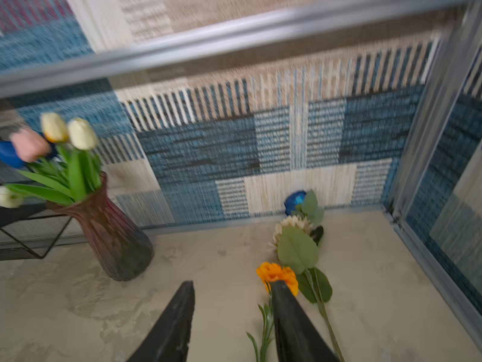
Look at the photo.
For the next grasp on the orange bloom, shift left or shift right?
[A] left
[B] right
B
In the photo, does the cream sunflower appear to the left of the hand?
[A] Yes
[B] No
B
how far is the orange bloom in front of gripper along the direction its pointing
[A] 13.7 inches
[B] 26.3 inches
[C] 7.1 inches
C
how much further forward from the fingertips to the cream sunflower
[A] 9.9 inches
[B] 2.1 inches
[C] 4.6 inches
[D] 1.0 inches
A
